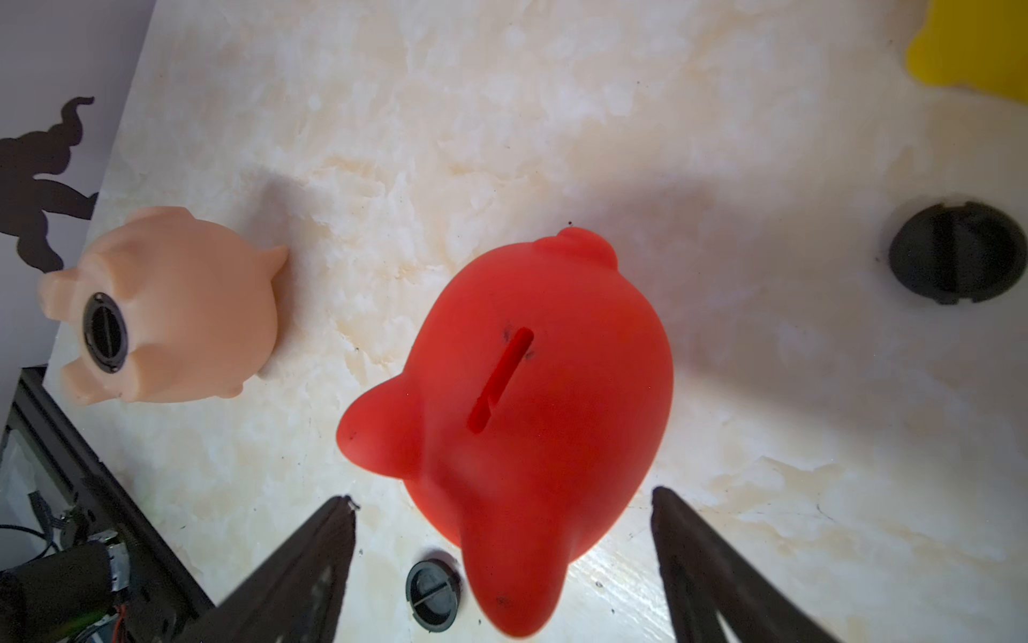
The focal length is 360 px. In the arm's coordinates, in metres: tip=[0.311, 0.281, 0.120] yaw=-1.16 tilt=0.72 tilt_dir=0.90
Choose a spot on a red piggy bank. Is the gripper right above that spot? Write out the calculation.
Red piggy bank: at (533, 401)
Spot straight below the gripper: (579, 442)
Error right in the image ~ 0.008 m, ignoring height (the point only appears left of the landing spot because of the viewpoint)
Error up in the image ~ 0.027 m
Image right, in the arm's axes = (cos(yaw), sin(yaw)) = (cos(-1.16), sin(-1.16)) = (0.399, -0.917)
Image up, in the arm's axes = (-sin(yaw), cos(yaw)) = (0.917, 0.399)
Move = error right * image right + error up * image up = 0.008 * (0.399, -0.917) + 0.027 * (0.917, 0.399) = (0.028, 0.003) m
Target = tip + move = (0.311, 0.281) + (0.028, 0.003) = (0.339, 0.284) m
Distance to move = sqrt(0.028**2 + 0.003**2) = 0.028 m
Lined up (within 0.02 m)? 0.028 >= 0.02, so no
